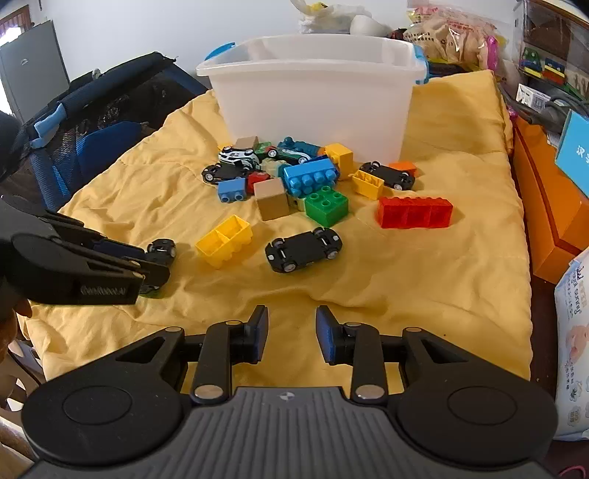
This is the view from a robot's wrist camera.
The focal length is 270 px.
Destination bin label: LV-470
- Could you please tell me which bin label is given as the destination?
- The destination bin label is LV-470.
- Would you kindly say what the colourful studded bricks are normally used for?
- They are normally joined together to build things during play.
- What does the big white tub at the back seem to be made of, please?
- Translucent white plastic
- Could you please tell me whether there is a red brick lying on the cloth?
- Yes, there is a red brick lying on the cloth.
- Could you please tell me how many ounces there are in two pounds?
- There are 32 ounces in two pounds.
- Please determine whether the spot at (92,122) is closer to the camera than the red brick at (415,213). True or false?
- False
